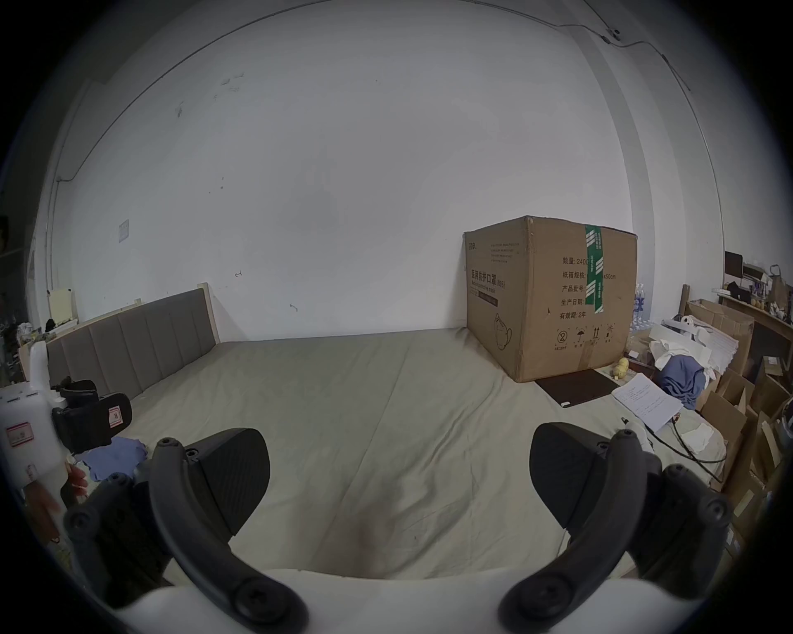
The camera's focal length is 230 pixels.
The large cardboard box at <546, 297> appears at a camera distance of fifty-eight centimetres.
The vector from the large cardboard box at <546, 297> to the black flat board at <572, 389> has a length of twenty-nine centimetres.
